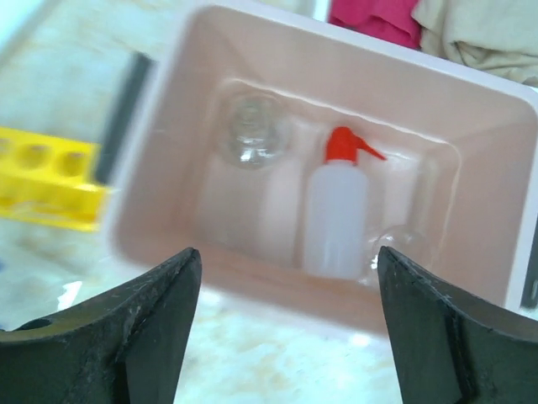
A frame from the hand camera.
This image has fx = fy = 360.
Which sideways direction should the gripper take to stay clear of the red nozzle at pixel [345, 143]?
left

in this photo, which way does the yellow rack at pixel [15, 172] have to slide to end up at the red nozzle at pixel [345, 143]: right or left?
right

